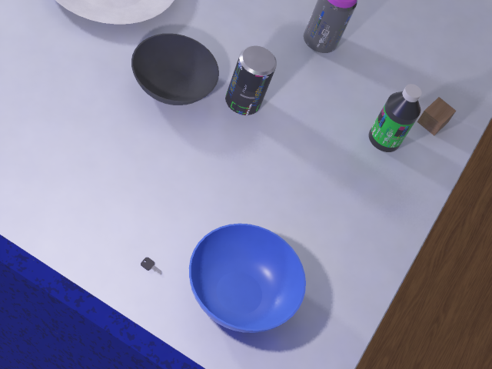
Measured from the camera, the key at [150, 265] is 147 cm away.
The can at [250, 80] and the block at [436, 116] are 38 cm apart.
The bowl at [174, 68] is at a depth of 170 cm.
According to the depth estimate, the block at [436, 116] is 174 cm from the camera.
